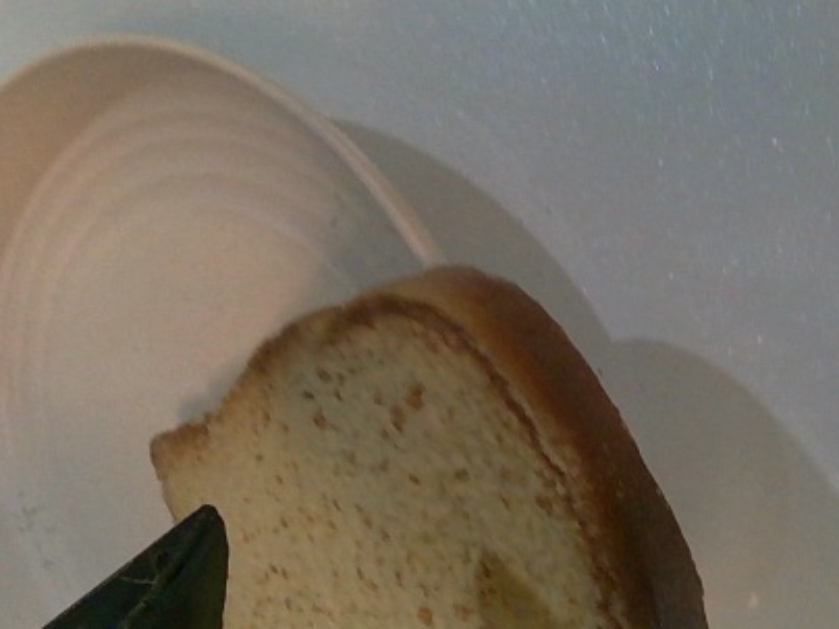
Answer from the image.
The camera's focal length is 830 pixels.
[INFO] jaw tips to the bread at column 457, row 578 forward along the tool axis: 0.023 meters
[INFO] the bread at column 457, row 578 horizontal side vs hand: Left
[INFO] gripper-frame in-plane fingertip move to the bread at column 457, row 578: Left by 0.015 meters; down by 0.029 meters
